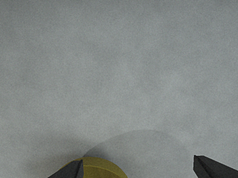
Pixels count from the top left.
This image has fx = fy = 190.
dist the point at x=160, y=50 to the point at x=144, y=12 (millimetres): 71
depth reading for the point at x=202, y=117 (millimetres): 402
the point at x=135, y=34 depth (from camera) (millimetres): 337
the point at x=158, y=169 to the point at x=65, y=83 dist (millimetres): 316
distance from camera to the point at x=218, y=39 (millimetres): 330
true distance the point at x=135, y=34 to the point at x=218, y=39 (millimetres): 150
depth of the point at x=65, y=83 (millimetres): 389
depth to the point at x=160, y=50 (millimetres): 346
